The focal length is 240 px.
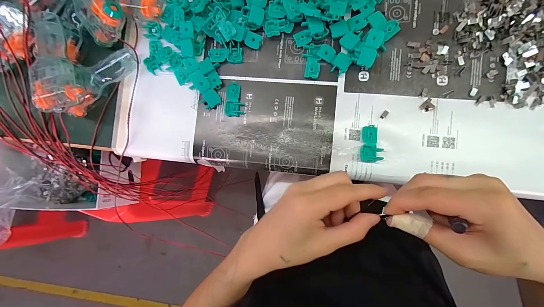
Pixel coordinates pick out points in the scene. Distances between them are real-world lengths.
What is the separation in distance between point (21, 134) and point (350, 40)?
471mm

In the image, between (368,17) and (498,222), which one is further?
(368,17)

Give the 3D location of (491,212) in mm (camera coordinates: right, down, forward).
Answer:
(152, 41, 167)

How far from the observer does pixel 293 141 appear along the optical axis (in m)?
0.310

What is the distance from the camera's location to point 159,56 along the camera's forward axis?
332 millimetres

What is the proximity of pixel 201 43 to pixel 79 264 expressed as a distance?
109.7 centimetres

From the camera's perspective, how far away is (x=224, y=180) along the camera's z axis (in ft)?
3.288

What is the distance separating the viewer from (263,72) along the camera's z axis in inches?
12.57

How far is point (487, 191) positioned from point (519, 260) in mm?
56

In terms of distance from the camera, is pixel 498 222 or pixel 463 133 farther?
pixel 463 133

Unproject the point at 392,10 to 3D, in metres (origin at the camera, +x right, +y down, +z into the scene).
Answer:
(0.150, -0.179, 0.302)

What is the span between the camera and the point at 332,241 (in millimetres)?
209

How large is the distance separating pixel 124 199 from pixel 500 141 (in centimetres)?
63.5

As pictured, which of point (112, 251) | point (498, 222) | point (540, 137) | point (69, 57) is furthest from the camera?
point (112, 251)

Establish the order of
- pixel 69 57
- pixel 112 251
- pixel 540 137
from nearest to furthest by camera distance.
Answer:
1. pixel 540 137
2. pixel 69 57
3. pixel 112 251

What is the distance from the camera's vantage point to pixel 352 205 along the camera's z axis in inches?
8.92

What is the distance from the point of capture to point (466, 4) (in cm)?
28.8

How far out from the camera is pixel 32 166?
52.6 centimetres

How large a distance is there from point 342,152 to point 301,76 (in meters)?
0.109

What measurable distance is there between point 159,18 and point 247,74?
147 mm

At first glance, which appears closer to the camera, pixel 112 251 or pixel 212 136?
pixel 212 136

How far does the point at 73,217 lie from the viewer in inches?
41.46

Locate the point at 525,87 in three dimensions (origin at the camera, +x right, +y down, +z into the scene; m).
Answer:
(0.287, -0.075, 0.273)
